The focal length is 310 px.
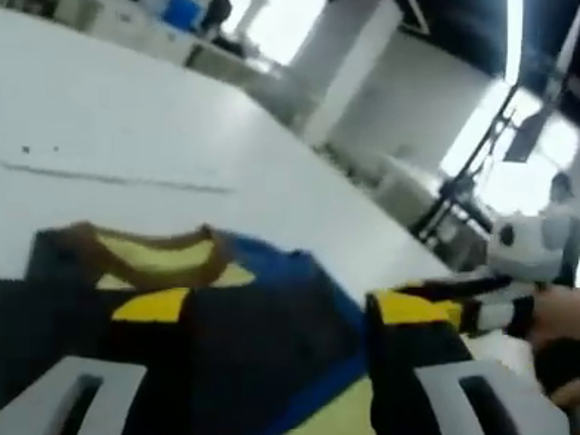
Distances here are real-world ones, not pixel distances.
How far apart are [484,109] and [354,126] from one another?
2043 mm

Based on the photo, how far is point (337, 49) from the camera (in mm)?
3837

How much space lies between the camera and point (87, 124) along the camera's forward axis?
30.0cm

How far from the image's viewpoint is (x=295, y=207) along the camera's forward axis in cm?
46.5

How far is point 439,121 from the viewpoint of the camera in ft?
13.16

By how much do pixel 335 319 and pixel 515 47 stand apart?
369.6 centimetres

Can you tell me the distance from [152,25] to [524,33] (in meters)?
3.62

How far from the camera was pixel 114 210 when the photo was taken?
234mm

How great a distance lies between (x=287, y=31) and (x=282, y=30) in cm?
10.3

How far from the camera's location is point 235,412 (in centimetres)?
15.5

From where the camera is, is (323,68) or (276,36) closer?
(323,68)

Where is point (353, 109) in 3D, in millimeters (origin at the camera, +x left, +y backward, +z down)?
(-1012, -4653, -1664)

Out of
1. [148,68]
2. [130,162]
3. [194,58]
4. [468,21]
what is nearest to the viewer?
[130,162]

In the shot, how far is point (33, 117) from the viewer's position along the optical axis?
0.24m

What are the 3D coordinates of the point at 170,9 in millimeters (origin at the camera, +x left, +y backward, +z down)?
(947, -1935, -1599)

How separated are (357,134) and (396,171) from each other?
8.685 feet

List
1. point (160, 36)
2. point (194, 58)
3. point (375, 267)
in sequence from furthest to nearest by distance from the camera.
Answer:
point (194, 58)
point (160, 36)
point (375, 267)

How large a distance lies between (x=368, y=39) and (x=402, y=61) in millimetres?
826

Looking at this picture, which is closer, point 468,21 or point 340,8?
point 468,21

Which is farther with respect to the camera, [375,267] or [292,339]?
[375,267]

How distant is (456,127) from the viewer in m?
3.88

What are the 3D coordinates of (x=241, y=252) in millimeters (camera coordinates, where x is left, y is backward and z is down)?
(45, -288, 33)

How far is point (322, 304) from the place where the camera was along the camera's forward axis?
0.29 meters
